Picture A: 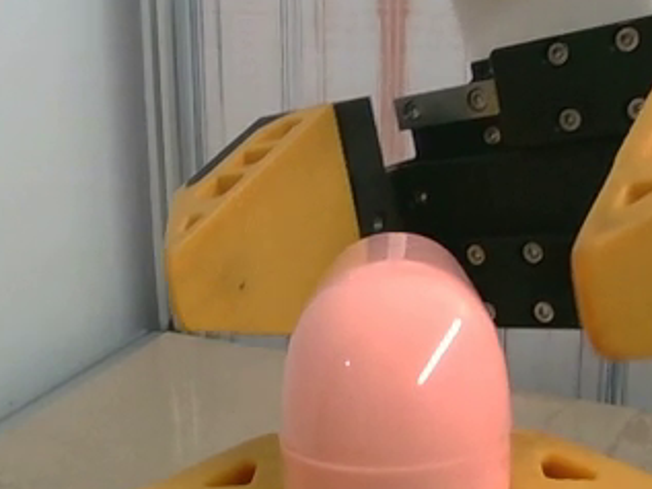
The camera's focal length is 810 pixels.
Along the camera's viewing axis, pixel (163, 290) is 964 mm out.
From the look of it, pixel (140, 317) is 1009 mm from the camera.
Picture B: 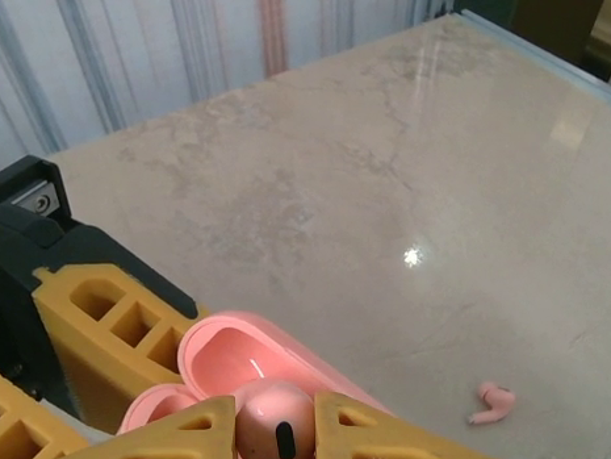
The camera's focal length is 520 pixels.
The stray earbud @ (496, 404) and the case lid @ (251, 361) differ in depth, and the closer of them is the case lid.
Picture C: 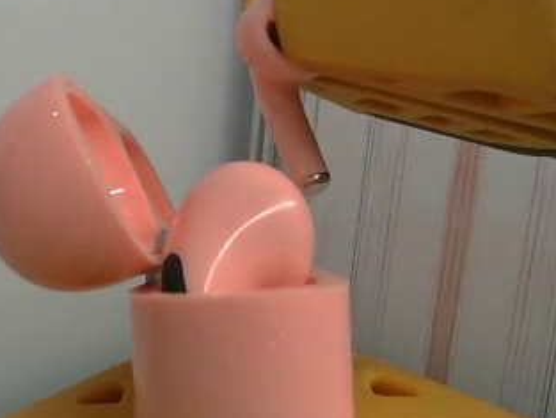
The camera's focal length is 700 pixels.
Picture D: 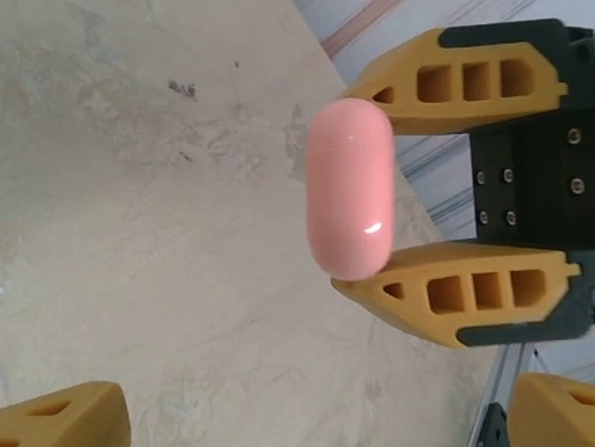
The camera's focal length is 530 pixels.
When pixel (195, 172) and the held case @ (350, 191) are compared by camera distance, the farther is pixel (195, 172).
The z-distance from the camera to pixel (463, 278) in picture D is 151 mm.
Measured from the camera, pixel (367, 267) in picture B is 417 mm away.
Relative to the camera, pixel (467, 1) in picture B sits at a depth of 2435 mm.
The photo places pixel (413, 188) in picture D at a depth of 808 mm.
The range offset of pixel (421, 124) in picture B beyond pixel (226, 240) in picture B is 96 mm.
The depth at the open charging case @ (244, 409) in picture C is 61 mm.
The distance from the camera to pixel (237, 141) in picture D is 488 mm.
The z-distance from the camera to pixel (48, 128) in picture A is 826 mm.
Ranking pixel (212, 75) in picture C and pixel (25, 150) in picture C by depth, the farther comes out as pixel (212, 75) in picture C.
